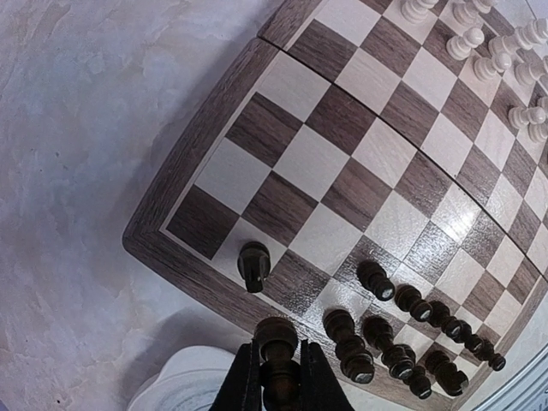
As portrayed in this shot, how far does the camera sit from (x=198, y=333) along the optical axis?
193 mm

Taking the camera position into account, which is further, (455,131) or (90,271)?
(90,271)

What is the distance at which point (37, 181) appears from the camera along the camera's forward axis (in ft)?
0.591

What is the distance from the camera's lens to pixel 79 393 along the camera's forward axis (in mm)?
198

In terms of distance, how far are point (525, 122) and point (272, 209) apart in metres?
0.176

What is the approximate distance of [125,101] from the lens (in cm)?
17.7

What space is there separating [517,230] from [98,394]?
35.9 centimetres

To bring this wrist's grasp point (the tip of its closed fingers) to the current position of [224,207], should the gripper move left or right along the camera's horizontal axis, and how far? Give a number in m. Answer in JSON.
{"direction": "left", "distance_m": 0.028}

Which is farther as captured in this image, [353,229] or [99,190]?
[99,190]

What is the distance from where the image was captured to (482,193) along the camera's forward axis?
0.529ft

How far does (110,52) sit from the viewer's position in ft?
0.567

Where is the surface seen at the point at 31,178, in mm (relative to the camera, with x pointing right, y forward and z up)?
(-188, 180, 21)

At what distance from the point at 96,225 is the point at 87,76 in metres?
0.107

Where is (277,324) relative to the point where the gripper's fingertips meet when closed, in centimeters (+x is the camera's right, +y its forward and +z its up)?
(0.0, 0.8, 0.9)

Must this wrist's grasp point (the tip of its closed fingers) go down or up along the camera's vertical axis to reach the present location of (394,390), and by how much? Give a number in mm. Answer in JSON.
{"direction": "down", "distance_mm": 80}

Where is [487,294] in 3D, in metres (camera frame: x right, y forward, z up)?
(0.148, 0.169, -0.061)

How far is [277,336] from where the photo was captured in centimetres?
9.6

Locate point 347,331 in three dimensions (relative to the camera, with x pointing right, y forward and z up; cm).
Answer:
(3.8, 14.8, -6.6)

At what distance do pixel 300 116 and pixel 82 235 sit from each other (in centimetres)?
16.8

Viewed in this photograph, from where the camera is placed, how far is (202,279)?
0.538 feet

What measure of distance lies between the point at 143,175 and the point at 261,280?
0.109m

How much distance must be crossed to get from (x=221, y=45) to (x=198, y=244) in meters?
0.125

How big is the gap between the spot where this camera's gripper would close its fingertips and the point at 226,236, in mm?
80

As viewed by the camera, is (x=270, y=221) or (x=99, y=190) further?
(x=99, y=190)

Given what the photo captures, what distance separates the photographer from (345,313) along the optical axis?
16.3 cm
